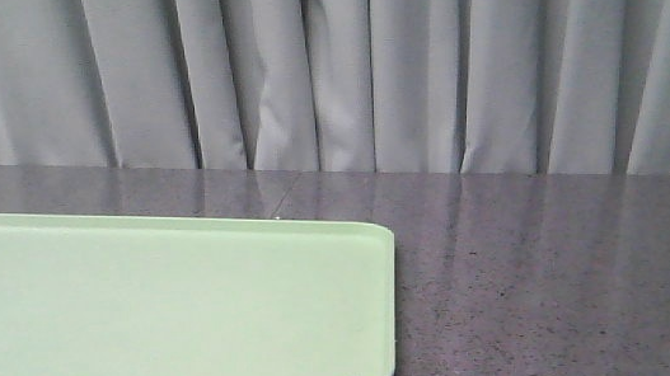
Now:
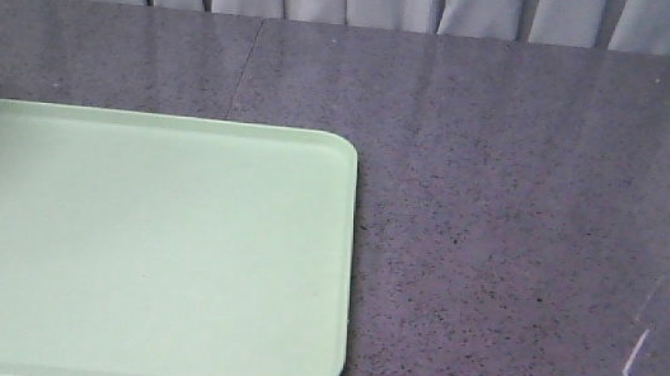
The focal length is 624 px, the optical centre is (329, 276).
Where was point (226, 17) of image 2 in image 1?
[268, 172]
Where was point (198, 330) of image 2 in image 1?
[237, 361]
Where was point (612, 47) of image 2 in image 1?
[630, 172]
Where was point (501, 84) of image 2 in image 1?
[528, 197]
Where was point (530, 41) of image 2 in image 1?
[550, 172]
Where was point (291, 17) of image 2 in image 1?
[326, 169]
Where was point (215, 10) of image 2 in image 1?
[257, 168]
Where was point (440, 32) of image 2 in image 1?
[463, 171]
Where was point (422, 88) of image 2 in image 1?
[452, 202]
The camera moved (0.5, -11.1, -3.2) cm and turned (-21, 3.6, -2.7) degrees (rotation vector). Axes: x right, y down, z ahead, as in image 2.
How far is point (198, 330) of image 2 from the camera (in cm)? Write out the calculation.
Match in image 1: (237, 361)
Lens distortion: small
Without the rotation = (237, 361) rotated by (21, -3.6, 2.7) degrees = (195, 123)
Shift in y = 123 − 330 = -207 px
Pixels from centre = 123 − 276 = -153 px
Depth = (focal length × move down − pixels from centre × move ahead) ÷ shift = (624 × (-11.1) − (-153) × (-3.2)) ÷ (-207) = (-6926.4 − 489.6) ÷ (-207) = -7416 ÷ (-207) = 35.8 cm
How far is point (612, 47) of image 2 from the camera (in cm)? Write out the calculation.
Match in image 1: (630, 172)
Lens distortion: small
Without the rotation = (630, 172) rotated by (21, -3.6, 2.7) degrees = (630, -67)
Shift in y = -67 − 47 = -114 px
Pixels from centre = -67 − 276 = -343 px
Depth = (focal length × move down − pixels from centre × move ahead) ÷ shift = (624 × (-11.1) − (-343) × (-3.2)) ÷ (-114) = (-6926.4 − 1097.6) ÷ (-114) = -8024 ÷ (-114) = 70.4 cm
